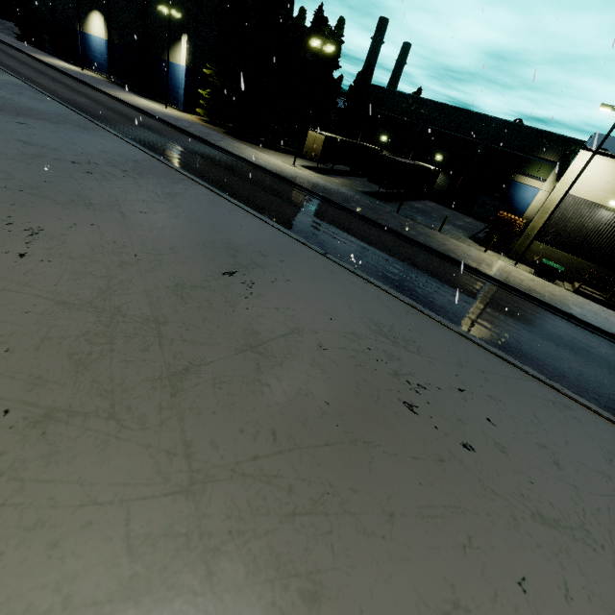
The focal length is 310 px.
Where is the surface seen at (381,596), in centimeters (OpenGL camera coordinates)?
(14, -55, -59)

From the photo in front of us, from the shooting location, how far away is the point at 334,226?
18.1 m

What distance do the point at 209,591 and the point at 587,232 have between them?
28801mm

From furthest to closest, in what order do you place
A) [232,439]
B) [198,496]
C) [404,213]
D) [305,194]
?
[404,213] > [305,194] > [232,439] > [198,496]

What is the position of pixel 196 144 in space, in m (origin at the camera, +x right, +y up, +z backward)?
(-9.65, 14.16, -26.73)

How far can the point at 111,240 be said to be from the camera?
1.37 metres

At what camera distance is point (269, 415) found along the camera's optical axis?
2.79ft

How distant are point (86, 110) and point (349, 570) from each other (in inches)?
1395

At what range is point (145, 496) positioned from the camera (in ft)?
2.01

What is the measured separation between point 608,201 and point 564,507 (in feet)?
91.8

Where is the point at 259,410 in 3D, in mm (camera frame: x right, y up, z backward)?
(-132, -287, -854)

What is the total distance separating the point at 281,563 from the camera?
585 millimetres

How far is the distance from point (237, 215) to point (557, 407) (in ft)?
6.61

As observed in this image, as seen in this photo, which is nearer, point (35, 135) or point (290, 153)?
point (35, 135)

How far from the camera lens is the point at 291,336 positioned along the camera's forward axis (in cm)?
117

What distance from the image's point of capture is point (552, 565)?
0.73m

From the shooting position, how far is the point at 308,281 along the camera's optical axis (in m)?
1.59

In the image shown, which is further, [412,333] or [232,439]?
[412,333]

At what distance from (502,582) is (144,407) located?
903 millimetres

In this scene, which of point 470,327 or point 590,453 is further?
point 470,327

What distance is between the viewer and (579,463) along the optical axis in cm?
104

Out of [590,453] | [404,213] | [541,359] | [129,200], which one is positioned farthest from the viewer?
[404,213]

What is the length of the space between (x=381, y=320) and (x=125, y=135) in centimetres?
2765
